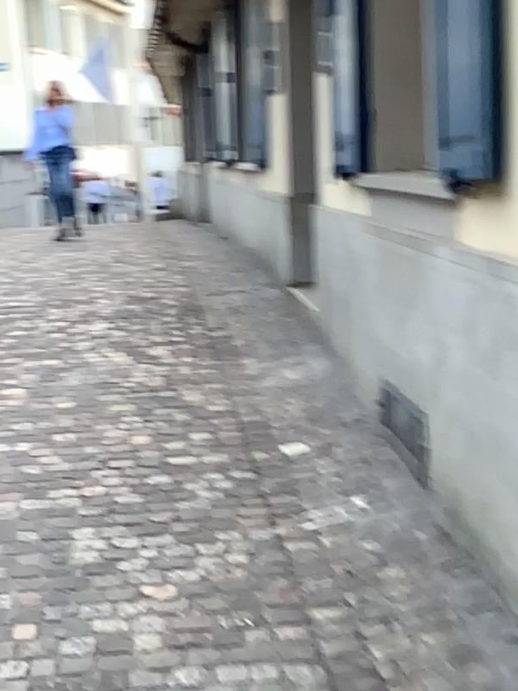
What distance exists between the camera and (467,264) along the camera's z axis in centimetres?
340

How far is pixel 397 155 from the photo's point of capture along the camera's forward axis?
437cm

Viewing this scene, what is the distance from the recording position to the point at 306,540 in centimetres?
388

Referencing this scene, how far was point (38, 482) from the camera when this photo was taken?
4492 millimetres

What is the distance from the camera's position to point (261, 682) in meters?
3.00

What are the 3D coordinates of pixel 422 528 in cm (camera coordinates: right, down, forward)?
(47, 53, 392)

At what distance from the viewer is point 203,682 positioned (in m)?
3.01

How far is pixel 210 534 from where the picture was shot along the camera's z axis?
13.0ft

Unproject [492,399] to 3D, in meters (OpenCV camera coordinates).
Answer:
(0.55, 0.13, 3.21)

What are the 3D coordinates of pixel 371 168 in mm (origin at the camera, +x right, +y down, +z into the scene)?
(387, -612, 4740)

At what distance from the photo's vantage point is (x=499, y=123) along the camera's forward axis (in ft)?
10.0

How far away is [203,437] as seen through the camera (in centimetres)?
497
